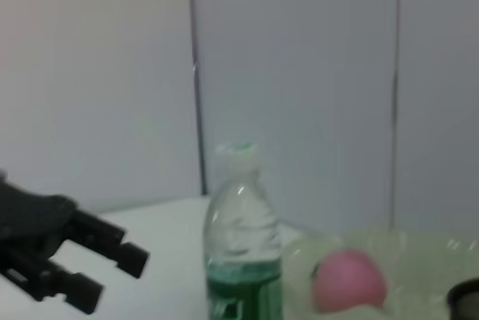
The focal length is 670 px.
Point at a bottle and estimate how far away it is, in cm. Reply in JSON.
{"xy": [242, 240], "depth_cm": 49.2}
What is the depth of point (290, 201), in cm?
87.1
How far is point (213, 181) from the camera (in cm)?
104.5
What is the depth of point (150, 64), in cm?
96.8
